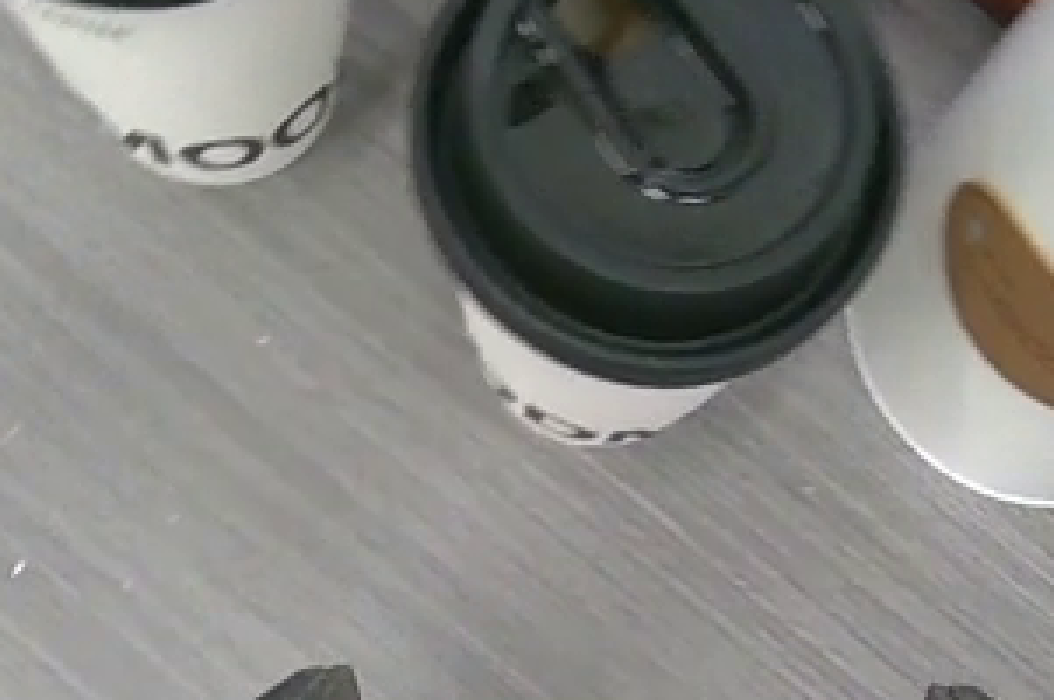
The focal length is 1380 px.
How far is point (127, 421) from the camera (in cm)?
32.7
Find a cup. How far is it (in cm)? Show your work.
Position in the image: (656, 120)
Edge pixels: (440, 243), (885, 65)
Span in pixels = √((885 - 440)² + (243 - 65)²) = 479 px
Actual span ≈ 8.5 cm
Depth = focal length · actual span / span in pixels = 1380 · 8.5 / 479 = 24.5 cm
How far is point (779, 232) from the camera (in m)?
0.229
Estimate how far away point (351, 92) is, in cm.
35.0
